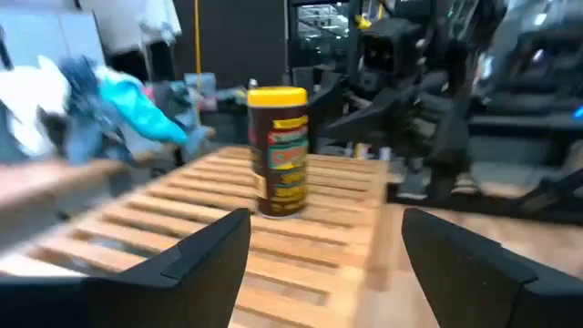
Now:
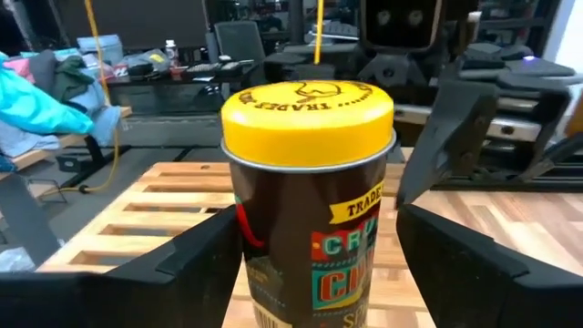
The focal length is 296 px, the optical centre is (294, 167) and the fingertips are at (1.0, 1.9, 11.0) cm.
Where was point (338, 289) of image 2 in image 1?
[279, 159]
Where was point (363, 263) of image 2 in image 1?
[293, 151]
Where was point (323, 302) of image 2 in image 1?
[273, 164]
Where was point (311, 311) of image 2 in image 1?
[269, 169]
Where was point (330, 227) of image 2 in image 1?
[273, 129]
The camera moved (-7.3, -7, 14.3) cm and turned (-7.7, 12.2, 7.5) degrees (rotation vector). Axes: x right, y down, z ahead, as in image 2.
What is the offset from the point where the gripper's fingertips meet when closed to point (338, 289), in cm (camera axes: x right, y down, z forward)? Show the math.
In image 1: (279, 159)
Lens distortion: small
With the camera's turn undone = (279, 159) rotated by (7.7, -12.2, -7.5) degrees = (210, 124)
Shift in y = 124 - 289 = -165 px
Pixels from centre = 124 - 167 = -43 px
Depth = (focal length · move down - pixels from centre · move ahead) / shift = (296 · (-7) - (-43) · 14.3) / (-165) = (-2072 - (-614.9)) / (-165) = -1457.1 / (-165) = 8.8 cm
Right of the camera = (x - centre x) · depth / focal length = (338 - 294) · 8.8 / 296 = 1.3 cm
Down from the camera = (y - centre y) · depth / focal length = (289 - 167) · 8.8 / 296 = 3.6 cm
Offset = (right, down, depth) - fingertips = (1.3, 3.6, 8.8) - (1.0, 1.9, 11.0) = (0.3, 1.7, -2.2) cm
Is that point where the fingertips would close? maybe
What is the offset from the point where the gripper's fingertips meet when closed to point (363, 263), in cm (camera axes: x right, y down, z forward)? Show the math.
In image 1: (293, 151)
Lens distortion: small
With the camera's turn undone = (293, 151) rotated by (7.7, -12.2, -7.5) degrees = (224, 114)
Shift in y = 114 - 263 = -149 px
Pixels from centre = 114 - 167 = -53 px
Depth = (focal length · move down - pixels from centre · move ahead) / shift = (296 · (-7) - (-53) · 14.3) / (-149) = (-2072 - (-757.9)) / (-149) = -1314.1 / (-149) = 8.8 cm
Right of the camera = (x - centre x) · depth / focal length = (363 - 294) · 8.8 / 296 = 2.1 cm
Down from the camera = (y - centre y) · depth / focal length = (263 - 167) · 8.8 / 296 = 2.9 cm
Offset = (right, down, depth) - fingertips = (2.1, 2.9, 8.8) - (1.0, 1.9, 11.0) = (1.1, 1.0, -2.2) cm
Is that point where the fingertips would close? yes
